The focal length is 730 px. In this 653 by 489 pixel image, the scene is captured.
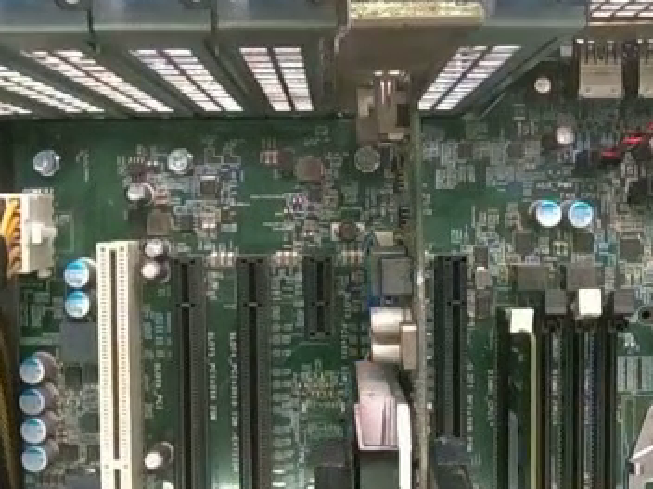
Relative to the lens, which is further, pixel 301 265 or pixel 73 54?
pixel 301 265

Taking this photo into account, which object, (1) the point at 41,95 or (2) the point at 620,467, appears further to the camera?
(2) the point at 620,467

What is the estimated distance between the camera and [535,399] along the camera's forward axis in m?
0.224

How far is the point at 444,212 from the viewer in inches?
8.98

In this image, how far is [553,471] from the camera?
9.02 inches

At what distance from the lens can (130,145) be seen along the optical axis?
22.9cm

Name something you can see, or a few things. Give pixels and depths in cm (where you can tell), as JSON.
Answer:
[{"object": "gpu", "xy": [384, 391]}, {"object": "vented slot covers", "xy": [173, 76], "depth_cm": 16.1}]

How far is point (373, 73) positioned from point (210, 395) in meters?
0.121

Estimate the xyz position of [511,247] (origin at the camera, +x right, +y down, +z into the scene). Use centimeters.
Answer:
(5.8, 0.1, 22.8)

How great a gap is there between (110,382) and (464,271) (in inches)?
4.39

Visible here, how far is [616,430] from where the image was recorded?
0.754ft

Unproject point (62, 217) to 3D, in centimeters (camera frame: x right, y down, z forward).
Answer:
(-8.2, -0.8, 22.9)

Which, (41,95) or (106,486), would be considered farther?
(106,486)

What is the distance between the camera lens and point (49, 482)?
232mm

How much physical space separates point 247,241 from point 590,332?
110mm

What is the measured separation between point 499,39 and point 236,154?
0.117 metres

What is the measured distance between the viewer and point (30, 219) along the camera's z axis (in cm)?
21.1

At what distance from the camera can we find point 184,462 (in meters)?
0.230
